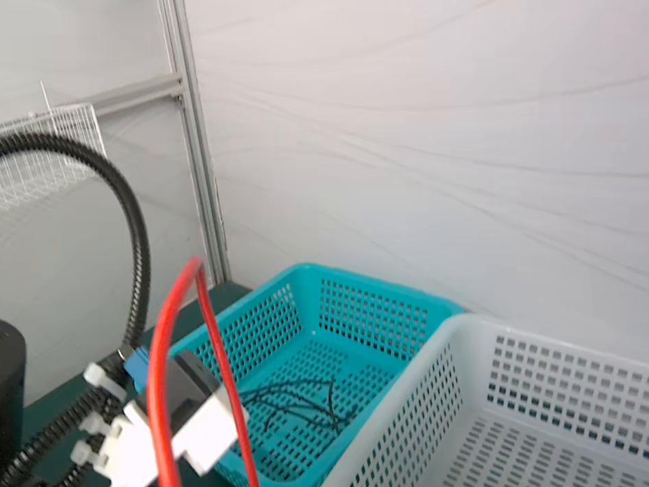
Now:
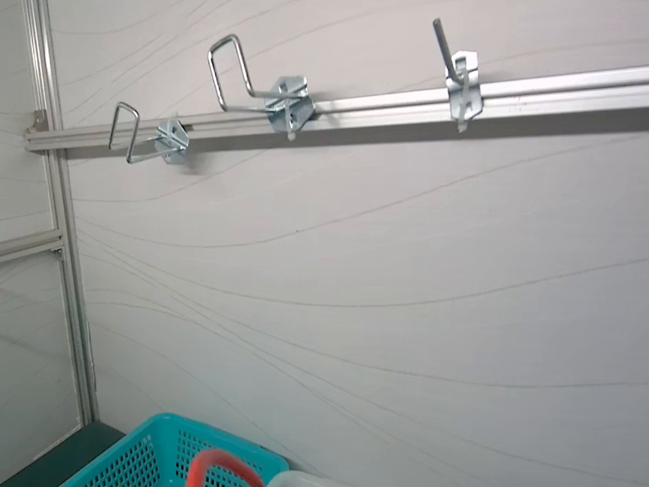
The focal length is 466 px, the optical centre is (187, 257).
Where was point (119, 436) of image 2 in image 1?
[253, 290]
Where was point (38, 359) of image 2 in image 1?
[167, 216]
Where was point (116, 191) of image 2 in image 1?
[240, 9]
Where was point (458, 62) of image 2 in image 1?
out of view
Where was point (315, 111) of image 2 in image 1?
out of view
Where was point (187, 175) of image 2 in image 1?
out of view
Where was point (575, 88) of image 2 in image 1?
out of view
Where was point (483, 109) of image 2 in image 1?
out of view
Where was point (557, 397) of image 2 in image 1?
out of view
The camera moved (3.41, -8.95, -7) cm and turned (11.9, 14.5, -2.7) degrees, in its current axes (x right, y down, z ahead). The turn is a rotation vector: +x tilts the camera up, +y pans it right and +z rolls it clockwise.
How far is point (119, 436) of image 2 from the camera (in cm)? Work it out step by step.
Same point in image 1: (253, 290)
Lens distortion: small, but non-square pixels can throw off triangulation
Depth ~ 95.9 cm
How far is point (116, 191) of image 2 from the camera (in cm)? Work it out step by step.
Same point in image 1: (240, 9)
Lens distortion: small, but non-square pixels can throw off triangulation
Depth ~ 82.8 cm
